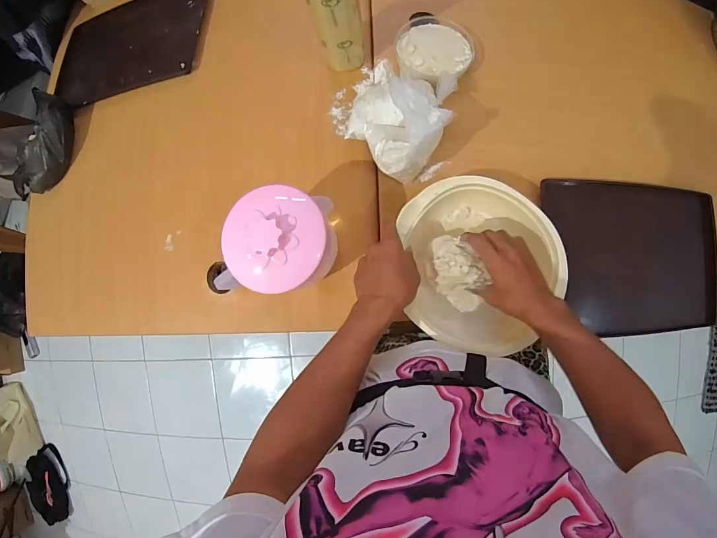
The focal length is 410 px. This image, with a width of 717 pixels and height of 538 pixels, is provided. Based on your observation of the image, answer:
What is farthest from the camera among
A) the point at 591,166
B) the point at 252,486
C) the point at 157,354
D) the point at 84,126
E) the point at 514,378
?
the point at 157,354

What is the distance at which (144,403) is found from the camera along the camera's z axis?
135.3cm

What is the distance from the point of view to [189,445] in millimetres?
1332

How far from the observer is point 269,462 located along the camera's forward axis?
0.327 meters

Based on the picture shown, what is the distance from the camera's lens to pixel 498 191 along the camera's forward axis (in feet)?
1.597

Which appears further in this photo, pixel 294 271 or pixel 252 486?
pixel 294 271

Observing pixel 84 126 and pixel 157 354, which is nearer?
pixel 84 126

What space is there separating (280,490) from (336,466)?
6.7cm

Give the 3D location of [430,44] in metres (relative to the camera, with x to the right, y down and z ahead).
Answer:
(0.106, -0.355, 0.555)

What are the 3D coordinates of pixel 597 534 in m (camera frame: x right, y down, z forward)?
(0.141, 0.154, 0.169)

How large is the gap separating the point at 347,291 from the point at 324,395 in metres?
0.220

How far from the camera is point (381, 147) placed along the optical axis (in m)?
0.500

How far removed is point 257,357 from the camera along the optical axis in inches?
53.27

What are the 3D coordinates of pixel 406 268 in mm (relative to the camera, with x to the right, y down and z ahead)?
(56, -1, 469)

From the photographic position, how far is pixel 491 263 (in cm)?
45.9

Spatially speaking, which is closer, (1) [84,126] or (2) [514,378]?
(2) [514,378]

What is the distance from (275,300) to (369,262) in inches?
7.01

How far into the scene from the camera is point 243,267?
1.436ft

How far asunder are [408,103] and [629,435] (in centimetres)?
43.5

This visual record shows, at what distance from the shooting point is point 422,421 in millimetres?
316

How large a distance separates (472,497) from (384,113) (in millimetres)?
477

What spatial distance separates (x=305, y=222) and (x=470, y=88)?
14.34 inches

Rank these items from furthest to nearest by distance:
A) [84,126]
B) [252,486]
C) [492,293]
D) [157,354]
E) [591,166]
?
[157,354]
[84,126]
[591,166]
[492,293]
[252,486]
